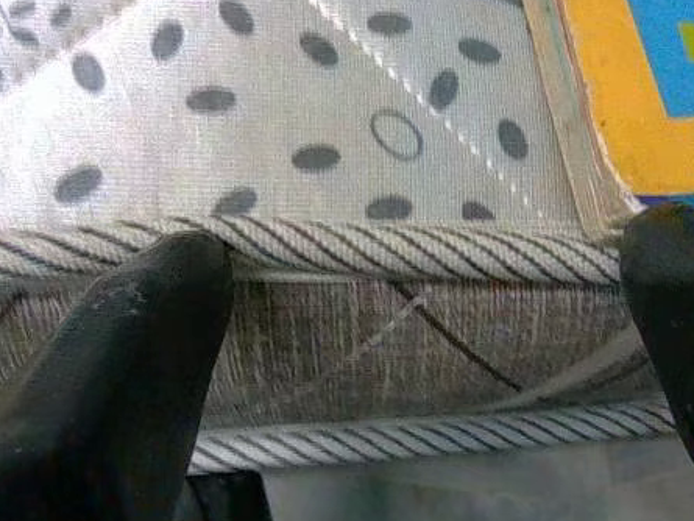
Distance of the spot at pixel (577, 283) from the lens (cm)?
10.3

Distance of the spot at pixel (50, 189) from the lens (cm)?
10.4

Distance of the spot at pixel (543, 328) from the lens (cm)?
10.8

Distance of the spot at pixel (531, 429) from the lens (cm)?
13.4

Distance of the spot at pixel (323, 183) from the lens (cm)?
10.6

